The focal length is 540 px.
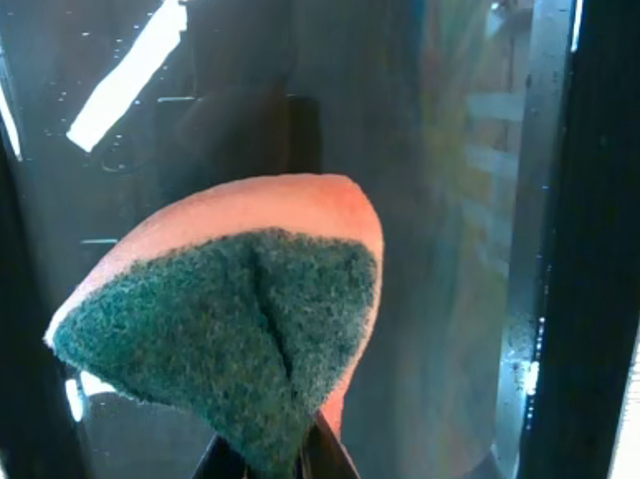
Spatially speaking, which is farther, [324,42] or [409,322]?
[409,322]

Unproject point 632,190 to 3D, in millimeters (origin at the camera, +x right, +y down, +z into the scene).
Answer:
(87, -14, 157)

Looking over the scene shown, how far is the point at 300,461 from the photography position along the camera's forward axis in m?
0.076

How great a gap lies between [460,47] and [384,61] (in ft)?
0.077

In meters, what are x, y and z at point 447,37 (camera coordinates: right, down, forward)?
(0.037, -0.060, 0.163)

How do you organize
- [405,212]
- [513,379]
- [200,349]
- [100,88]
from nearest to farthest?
[200,349]
[100,88]
[405,212]
[513,379]

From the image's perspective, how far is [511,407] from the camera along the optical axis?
0.219 m

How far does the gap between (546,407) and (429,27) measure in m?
0.147

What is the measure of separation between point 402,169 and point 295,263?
0.359 ft

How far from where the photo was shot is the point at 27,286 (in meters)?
0.165

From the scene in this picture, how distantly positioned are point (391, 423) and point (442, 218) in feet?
0.282

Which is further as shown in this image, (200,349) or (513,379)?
(513,379)

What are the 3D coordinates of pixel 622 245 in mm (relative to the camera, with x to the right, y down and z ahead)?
(87, 2, 163)

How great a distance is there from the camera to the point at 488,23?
0.164 metres

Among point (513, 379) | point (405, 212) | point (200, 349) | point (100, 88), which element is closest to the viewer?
point (200, 349)

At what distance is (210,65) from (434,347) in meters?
0.127

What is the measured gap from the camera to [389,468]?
22.3 cm

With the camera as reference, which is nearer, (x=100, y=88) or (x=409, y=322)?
(x=100, y=88)

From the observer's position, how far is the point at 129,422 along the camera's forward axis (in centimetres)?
19.7

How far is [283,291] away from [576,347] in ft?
0.500

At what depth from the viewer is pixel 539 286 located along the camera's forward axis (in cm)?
20.0

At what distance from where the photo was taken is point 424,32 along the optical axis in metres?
0.162

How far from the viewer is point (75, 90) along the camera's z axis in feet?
0.499
